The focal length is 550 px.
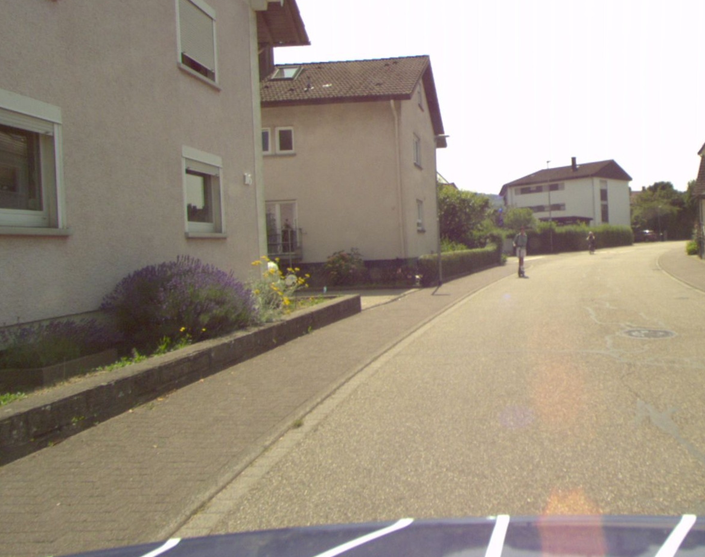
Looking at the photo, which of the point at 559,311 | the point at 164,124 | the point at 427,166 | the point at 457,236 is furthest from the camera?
the point at 457,236

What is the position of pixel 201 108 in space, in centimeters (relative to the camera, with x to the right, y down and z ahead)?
(-235, -287, 1011)

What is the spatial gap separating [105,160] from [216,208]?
2.84m

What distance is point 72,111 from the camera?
291 inches

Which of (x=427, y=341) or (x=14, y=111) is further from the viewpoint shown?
(x=427, y=341)

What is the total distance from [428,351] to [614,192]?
71327mm

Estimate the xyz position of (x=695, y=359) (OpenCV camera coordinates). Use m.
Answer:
(4.60, 1.14, 6.58)

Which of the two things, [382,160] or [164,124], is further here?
[382,160]

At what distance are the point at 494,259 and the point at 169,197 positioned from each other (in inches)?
786

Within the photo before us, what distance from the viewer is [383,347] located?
8.70 metres

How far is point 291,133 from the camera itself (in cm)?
2128

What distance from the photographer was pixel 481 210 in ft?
96.5

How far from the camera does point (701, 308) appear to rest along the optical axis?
425 inches

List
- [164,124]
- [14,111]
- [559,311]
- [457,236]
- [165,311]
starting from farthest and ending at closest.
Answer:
[457,236], [559,311], [164,124], [165,311], [14,111]

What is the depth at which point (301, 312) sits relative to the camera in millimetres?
11112

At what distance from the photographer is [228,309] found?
305 inches

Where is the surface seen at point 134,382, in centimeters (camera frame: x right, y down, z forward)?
(-194, 98, 615)

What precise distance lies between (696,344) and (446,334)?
4150mm

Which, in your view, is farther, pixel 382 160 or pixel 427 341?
pixel 382 160

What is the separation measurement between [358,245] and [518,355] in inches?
529

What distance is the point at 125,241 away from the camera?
8279 millimetres

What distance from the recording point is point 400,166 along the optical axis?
66.2 feet

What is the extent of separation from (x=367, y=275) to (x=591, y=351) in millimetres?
11452
